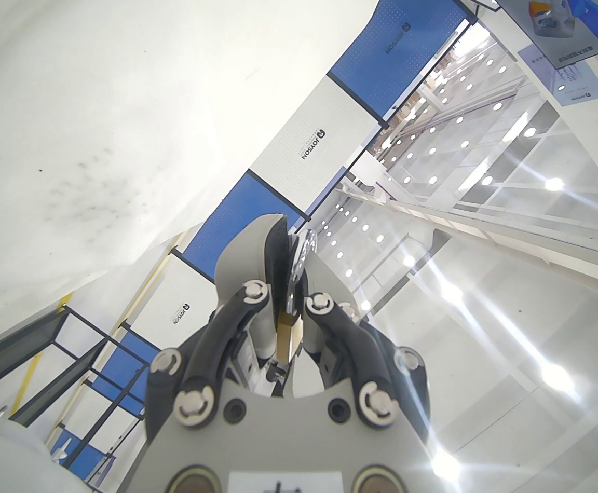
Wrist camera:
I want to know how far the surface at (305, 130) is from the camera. Somewhere near 2.844 meters.
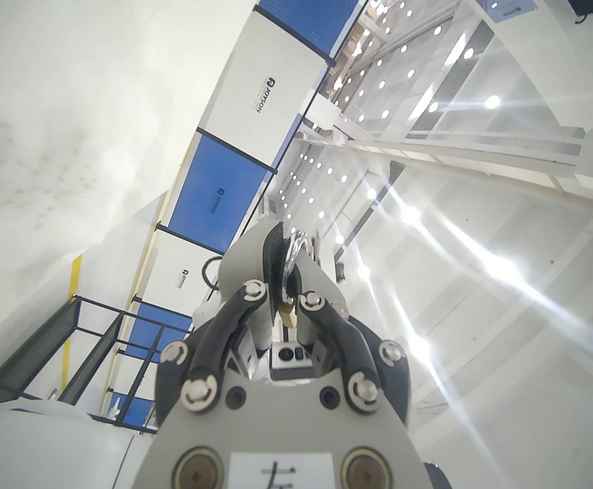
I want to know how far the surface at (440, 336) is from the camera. Somewhere near 6.513 meters.
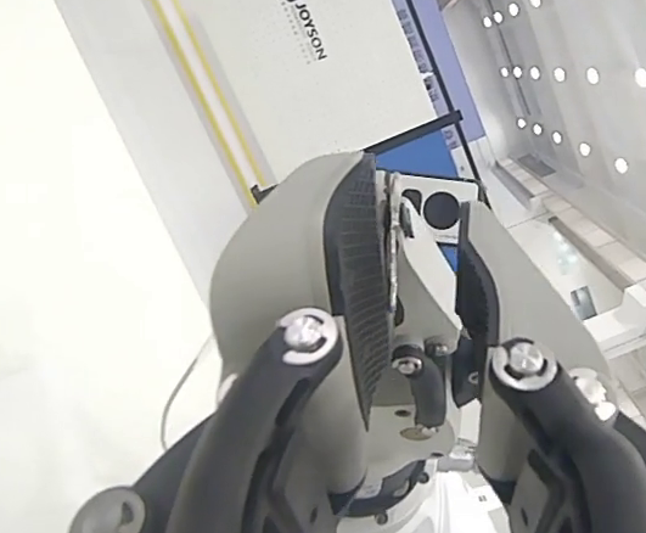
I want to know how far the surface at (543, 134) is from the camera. Somewhere near 9.172 meters.
